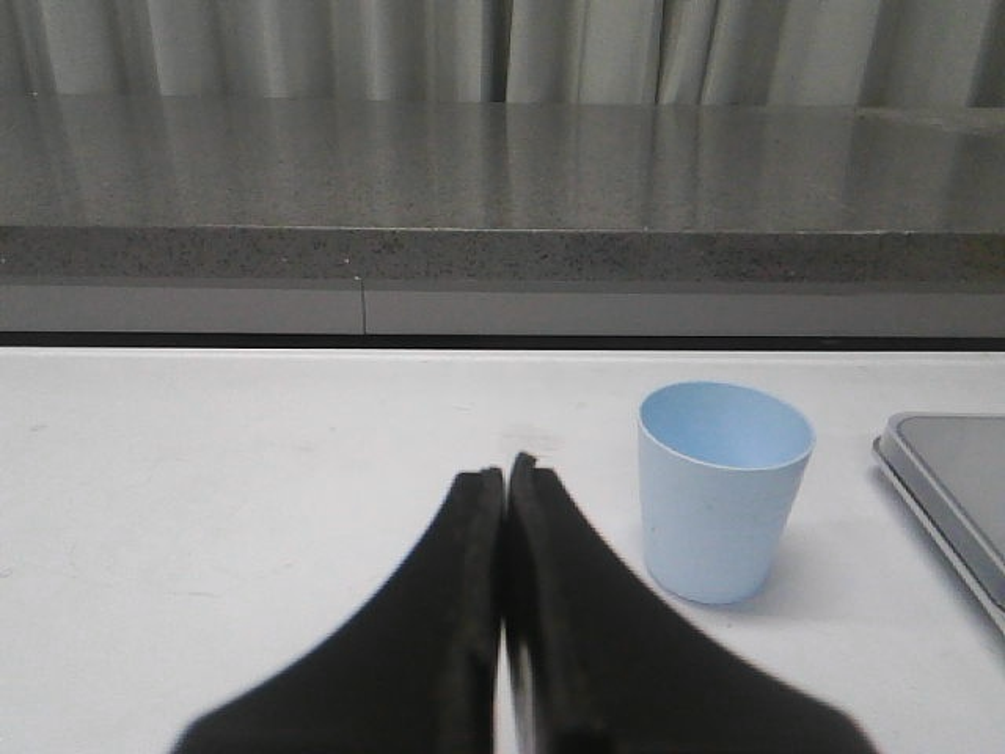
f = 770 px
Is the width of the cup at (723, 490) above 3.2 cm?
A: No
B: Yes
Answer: B
